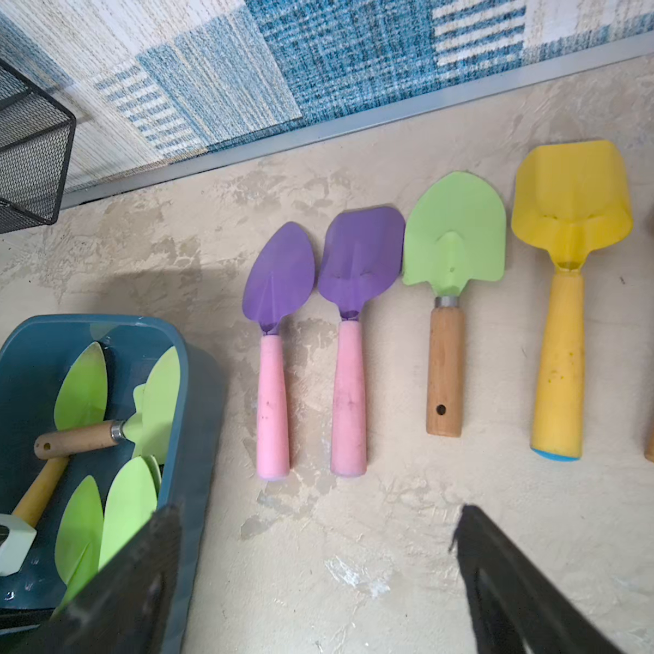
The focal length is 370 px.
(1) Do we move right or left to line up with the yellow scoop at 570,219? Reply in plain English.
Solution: Aligning the TCP with the yellow scoop at 570,219 requires a shift to the right.
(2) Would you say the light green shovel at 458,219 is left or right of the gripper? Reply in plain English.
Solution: From the hand's current position, the light green shovel at 458,219 is to the right.
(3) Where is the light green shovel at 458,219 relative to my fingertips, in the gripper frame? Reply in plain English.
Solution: Measured from the fingertips in the gripper's frame, the light green shovel at 458,219 lies 10.2 centimetres right, 3.1 centimetres up and 21.8 centimetres forward.
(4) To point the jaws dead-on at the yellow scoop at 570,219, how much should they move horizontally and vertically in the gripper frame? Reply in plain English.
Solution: The alignment correction needed for the yellow scoop at 570,219 in the end effector's frame is 15.4 centimetres right and 4.1 centimetres up.
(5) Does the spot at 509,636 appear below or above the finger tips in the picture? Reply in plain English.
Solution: In the picture, the spot at 509,636 is below the finger tips.
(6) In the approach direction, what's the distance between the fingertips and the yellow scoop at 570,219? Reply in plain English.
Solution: The forward offset of the yellow scoop at 570,219 from the gripper's fingertips along the approach axis is 16.9 centimetres.
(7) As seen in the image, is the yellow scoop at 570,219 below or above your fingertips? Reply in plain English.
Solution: In the image, the yellow scoop at 570,219 is above the fingertips.
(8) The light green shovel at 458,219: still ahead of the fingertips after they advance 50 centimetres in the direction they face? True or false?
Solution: False.
